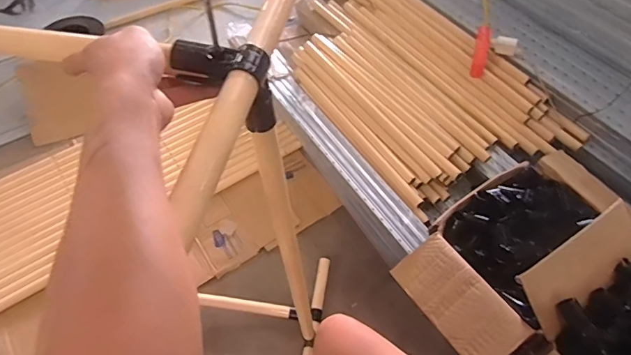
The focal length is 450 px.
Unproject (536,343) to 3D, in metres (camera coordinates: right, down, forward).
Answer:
(0.464, 0.348, 0.896)

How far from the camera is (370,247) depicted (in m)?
1.224

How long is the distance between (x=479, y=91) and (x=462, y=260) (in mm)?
595

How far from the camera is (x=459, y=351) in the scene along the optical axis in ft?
2.649

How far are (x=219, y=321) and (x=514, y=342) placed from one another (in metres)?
0.662

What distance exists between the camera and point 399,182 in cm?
114.4

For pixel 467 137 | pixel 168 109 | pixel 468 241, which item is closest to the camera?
pixel 168 109

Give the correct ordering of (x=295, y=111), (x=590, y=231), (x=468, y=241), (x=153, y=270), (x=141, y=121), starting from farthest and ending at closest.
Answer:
(x=295, y=111) → (x=468, y=241) → (x=590, y=231) → (x=141, y=121) → (x=153, y=270)

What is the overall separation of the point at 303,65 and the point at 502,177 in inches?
27.36

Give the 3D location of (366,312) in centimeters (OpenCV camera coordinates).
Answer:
(13.0, 34.2, 111.8)

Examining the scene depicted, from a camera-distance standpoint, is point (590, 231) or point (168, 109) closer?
point (168, 109)

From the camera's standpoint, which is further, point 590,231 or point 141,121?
point 590,231

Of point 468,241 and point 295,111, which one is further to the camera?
point 295,111

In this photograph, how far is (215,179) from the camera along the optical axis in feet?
1.123

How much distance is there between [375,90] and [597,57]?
2.064 ft

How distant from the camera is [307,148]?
1.341 m

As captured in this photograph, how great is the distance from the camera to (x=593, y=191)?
0.997 m

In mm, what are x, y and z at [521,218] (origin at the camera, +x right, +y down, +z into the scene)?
(442, 88, 923)

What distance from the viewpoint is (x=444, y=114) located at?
1.232m

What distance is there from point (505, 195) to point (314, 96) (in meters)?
0.645

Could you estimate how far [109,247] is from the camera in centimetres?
23.1

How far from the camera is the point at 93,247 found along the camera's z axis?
0.760 feet

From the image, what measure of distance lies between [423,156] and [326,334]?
0.656 m
